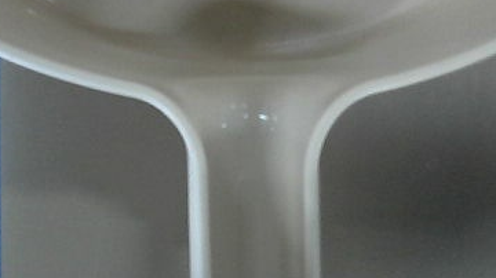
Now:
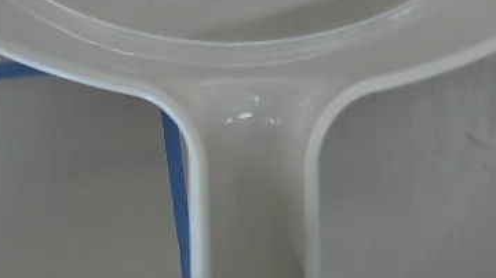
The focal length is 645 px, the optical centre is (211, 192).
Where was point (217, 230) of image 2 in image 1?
moved
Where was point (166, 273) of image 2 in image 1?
out of view
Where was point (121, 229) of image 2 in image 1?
out of view
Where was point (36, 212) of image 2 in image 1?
out of view
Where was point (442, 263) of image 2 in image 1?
out of view
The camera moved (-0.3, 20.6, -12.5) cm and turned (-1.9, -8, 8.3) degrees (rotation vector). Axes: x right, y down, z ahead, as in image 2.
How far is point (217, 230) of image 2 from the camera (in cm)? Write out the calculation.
Match in image 1: it moved, so can't triangulate
Estimated depth ≈ 15.0 cm
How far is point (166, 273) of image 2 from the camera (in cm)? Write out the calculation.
Match in image 1: out of view, so can't triangulate
Estimated depth ≈ 43.7 cm
